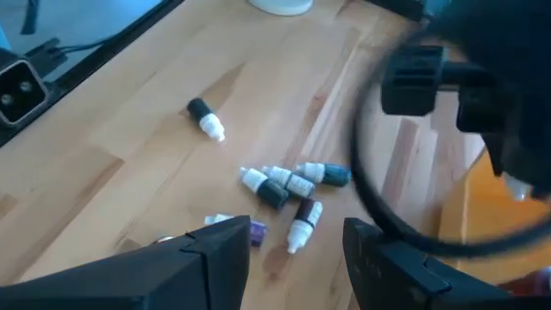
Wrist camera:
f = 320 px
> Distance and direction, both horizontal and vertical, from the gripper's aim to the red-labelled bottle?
16.0 cm to the right and 7.3 cm down.
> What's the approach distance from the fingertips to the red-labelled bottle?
Roughly 6.2 cm.
